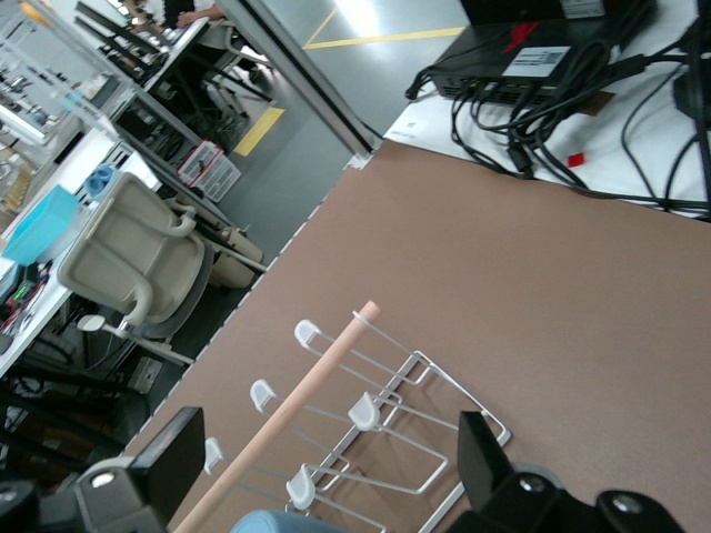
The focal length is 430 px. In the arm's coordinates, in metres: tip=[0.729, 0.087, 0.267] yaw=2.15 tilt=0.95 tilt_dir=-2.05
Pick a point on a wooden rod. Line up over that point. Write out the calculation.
Wooden rod: at (329, 361)
Spot straight below the gripper: (539, 529)
Offset right in the image ≈ -0.079 m
Offset up in the image ≈ 0.097 m
Image right, in the arm's axes = (cos(yaw), sin(yaw)) = (cos(2.15), sin(2.15)) = (-0.547, 0.837)
Image up, in the arm's axes = (-sin(yaw), cos(yaw)) = (-0.837, -0.547)
Move = offset right · image right + offset up · image up = -0.079 · (-0.547, 0.837) + 0.097 · (-0.837, -0.547) = (-0.038, -0.119) m
Goal = tip + move = (0.729, 0.087) + (-0.038, -0.119) = (0.691, -0.032) m
Distance to move = √((-0.038)² + (-0.119)²) = 0.125 m
Lined up before the move (within 0.02 m)? 0.125 ≥ 0.02, so no
